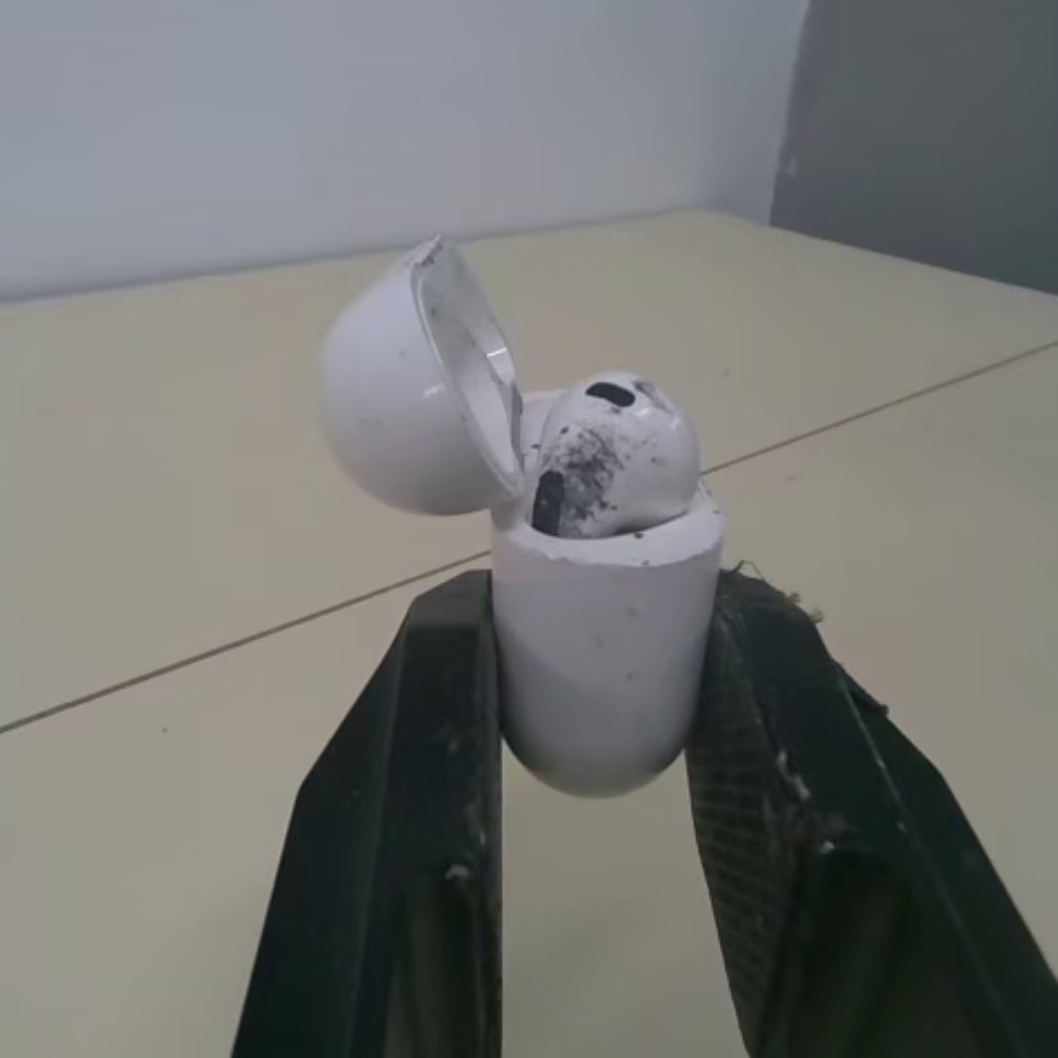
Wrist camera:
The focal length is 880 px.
<question>Suppose a hand passes sideways just in front of the lens, blocking the earbud at x=616, y=467 earlier than the rounded lid. From which side, left or right, did it enter?</question>
<answer>right</answer>
<question>If the image were rotated 180 degrees in its own plane, which side of the earbud at x=616, y=467 would the rounded lid be on, right or left?</question>
<answer>right</answer>
